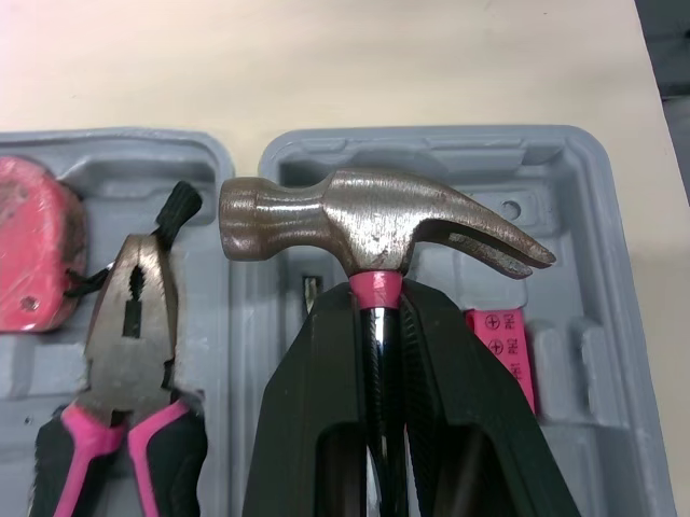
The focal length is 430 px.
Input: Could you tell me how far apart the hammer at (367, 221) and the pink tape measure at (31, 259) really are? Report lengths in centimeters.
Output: 11.4
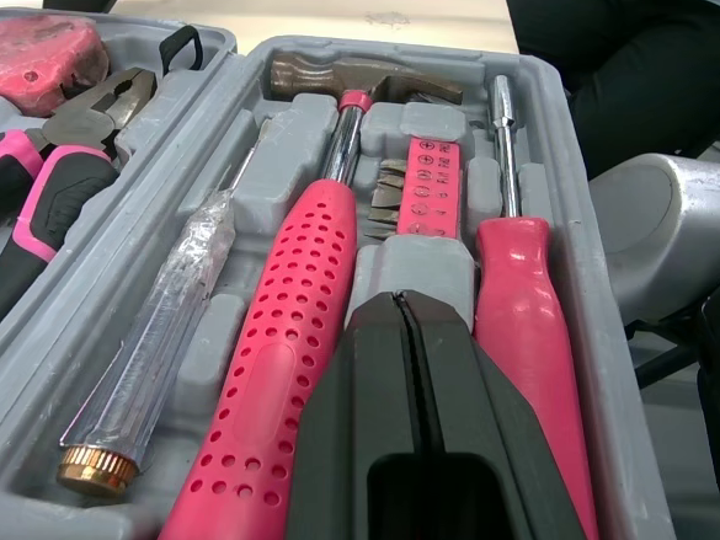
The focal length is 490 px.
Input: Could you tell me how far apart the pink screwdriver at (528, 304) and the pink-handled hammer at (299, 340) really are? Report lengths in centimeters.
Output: 4.9
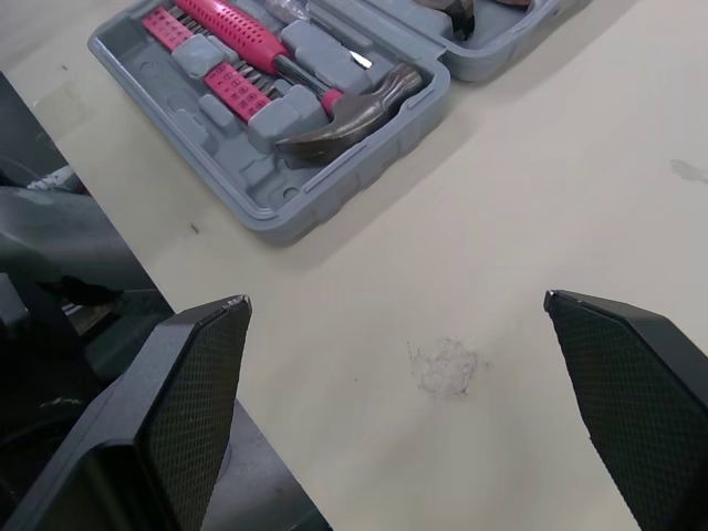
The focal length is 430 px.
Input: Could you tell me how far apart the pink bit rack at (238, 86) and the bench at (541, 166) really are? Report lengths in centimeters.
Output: 15.7
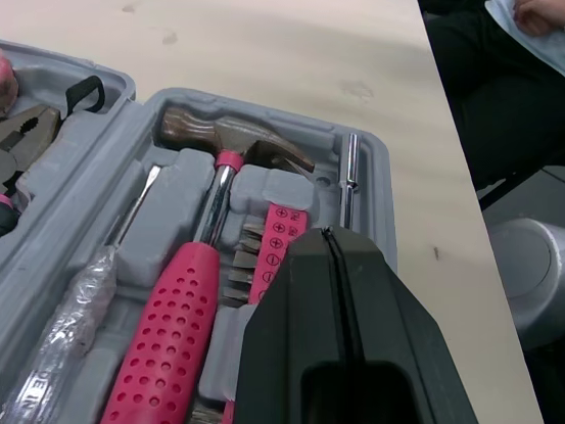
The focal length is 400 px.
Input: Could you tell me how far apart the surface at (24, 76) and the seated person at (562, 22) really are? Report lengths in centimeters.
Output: 91.2
